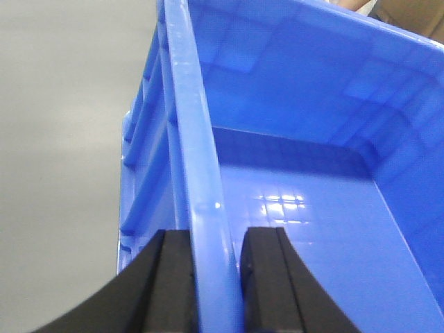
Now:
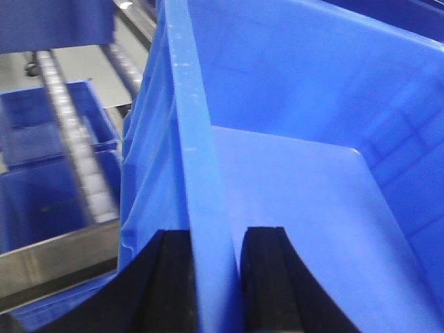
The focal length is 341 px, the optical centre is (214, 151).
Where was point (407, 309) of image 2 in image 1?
[409, 309]
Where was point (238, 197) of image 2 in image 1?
[239, 196]
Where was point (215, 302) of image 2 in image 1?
moved
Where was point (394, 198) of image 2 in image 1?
[396, 196]
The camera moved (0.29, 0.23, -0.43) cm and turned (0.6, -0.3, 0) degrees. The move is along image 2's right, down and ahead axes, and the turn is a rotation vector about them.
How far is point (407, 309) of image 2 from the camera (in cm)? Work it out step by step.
Same point in image 1: (409, 309)
Lens distortion: small
With the camera's turn undone = (409, 309) rotated by (-0.6, 0.3, 0) degrees = (412, 314)
Parallax in x = 412 - 407 = 5 px, too small to triangulate
Depth by eye ≈ 33.5 cm
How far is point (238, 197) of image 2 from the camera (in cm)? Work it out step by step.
Same point in image 1: (239, 196)
Lens distortion: small
With the camera's turn undone = (239, 196) rotated by (-0.6, 0.3, 0) degrees = (241, 200)
Parallax in x = 241 - 238 = 3 px, too small to triangulate
Depth by eye ≈ 33.8 cm
